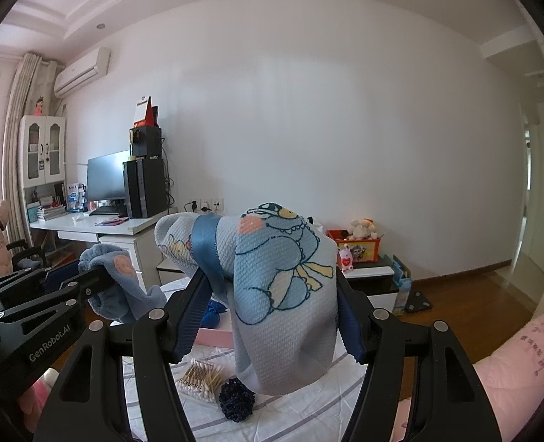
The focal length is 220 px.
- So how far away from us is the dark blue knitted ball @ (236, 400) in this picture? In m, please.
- I'd say 0.23 m.
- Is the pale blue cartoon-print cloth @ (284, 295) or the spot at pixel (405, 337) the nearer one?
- The spot at pixel (405, 337), I think.
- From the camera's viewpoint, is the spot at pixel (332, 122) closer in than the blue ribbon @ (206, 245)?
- No
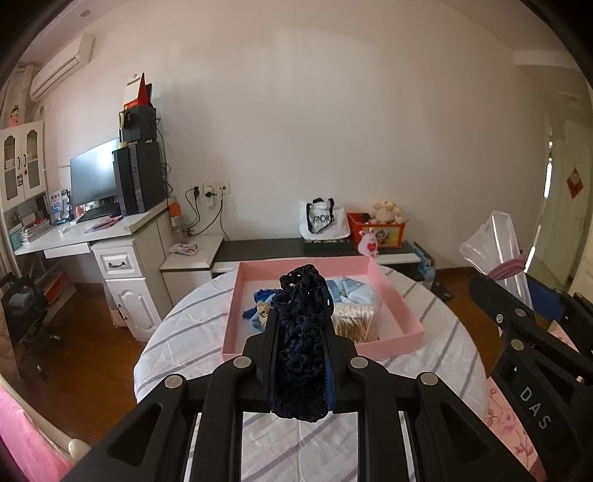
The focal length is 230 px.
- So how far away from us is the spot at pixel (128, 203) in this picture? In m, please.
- I'd say 1.00 m.
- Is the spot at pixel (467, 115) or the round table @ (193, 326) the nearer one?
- The round table @ (193, 326), I think.
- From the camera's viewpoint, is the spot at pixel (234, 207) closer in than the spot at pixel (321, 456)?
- No
